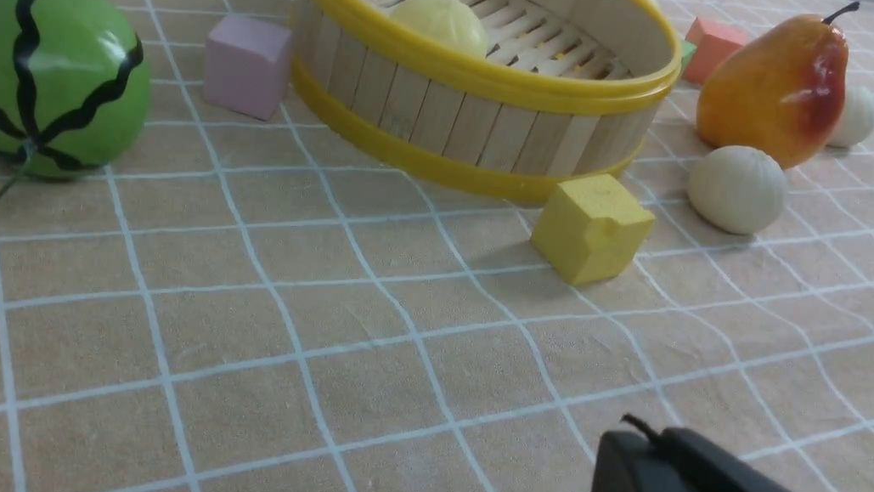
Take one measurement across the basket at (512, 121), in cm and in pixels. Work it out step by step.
Actual span ≈ 18.6 cm
Edge pixels: (296, 91), (668, 91)
Span in the image = 668 - 296 = 372 px
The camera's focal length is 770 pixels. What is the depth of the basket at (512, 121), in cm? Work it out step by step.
Depth = focal length · actual span / span in the image = 770 · 18.6 / 372 = 38.5 cm
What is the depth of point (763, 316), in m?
0.364
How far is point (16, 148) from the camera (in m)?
0.278
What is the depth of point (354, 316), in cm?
29.6
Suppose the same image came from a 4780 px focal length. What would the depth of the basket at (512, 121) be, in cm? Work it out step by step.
Depth = focal length · actual span / span in the image = 4780 · 18.6 / 372 = 239.0 cm
